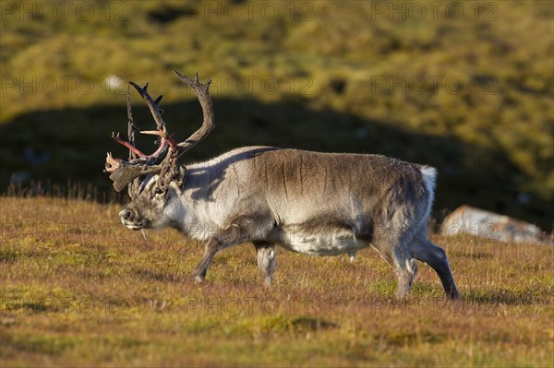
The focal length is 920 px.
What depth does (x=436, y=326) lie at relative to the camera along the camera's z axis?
10953mm

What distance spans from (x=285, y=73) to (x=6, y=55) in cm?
1901

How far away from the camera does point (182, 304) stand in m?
11.4

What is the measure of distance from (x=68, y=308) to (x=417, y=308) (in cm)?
453

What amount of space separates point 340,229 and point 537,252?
8730 millimetres

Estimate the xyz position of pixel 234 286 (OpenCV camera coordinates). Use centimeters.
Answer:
(-60, 144, 1288)

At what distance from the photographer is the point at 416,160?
46.0m

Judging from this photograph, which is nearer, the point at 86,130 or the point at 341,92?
the point at 86,130

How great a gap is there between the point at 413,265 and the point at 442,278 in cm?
84

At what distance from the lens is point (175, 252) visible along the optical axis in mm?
16703

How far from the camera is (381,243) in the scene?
13242 millimetres

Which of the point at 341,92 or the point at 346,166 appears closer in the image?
the point at 346,166

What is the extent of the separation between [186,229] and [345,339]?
15.1 ft

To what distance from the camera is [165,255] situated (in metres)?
16.3

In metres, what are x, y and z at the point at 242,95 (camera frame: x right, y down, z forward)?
(-2.18, -5.59, 57.84)

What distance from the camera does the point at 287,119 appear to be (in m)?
53.9

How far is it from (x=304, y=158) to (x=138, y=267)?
10.6 ft

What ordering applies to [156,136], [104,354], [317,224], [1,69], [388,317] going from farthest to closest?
[1,69] → [156,136] → [317,224] → [388,317] → [104,354]

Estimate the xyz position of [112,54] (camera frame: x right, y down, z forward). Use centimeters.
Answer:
(-1147, -899, 6378)

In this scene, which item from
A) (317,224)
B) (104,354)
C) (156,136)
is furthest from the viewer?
(156,136)

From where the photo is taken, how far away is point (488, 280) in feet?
52.4

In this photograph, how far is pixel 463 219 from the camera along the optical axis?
25375mm

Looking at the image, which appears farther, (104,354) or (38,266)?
(38,266)
